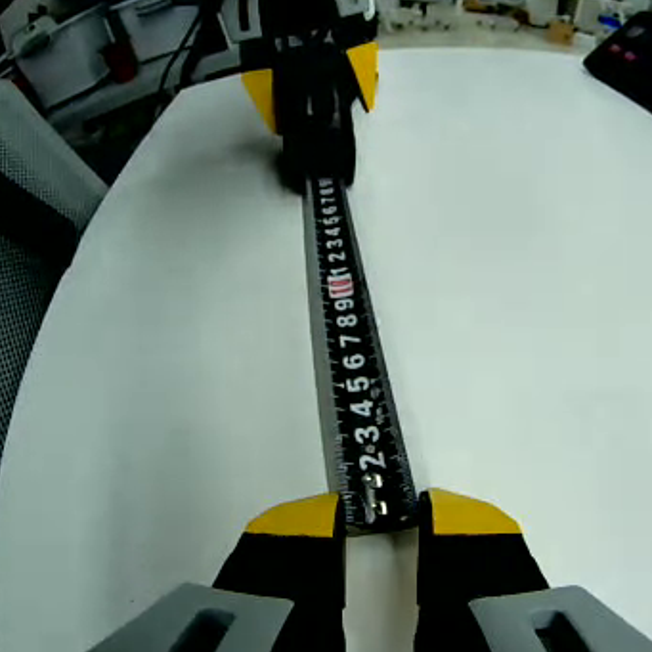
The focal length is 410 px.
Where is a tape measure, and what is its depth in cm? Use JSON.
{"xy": [364, 438], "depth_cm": 13.0}
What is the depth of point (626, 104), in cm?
35.7
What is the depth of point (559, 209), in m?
0.225
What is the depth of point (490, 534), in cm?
7.7
